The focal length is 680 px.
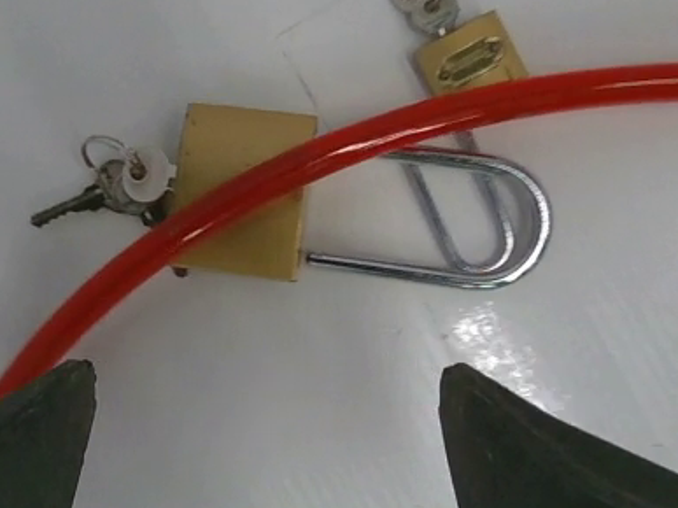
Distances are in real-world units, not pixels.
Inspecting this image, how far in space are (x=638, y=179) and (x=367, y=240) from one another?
94 mm

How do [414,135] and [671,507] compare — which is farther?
[414,135]

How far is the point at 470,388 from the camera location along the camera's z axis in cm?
13.3

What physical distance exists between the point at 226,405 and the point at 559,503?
16.6 centimetres

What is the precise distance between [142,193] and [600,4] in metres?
0.169

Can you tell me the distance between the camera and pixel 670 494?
8.2 centimetres

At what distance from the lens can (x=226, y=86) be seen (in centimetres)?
24.3

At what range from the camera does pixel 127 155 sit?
23.3cm

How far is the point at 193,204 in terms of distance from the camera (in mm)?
221

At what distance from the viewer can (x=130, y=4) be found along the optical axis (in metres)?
0.244

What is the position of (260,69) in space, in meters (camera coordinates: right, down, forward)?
(-0.028, -0.065, 0.243)

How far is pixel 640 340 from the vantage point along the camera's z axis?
0.239 metres

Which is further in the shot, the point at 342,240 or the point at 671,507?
the point at 342,240

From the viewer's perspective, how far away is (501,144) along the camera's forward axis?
241 mm

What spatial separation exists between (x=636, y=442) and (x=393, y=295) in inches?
3.82

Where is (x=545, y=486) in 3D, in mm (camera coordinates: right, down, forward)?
(29, 32, 96)
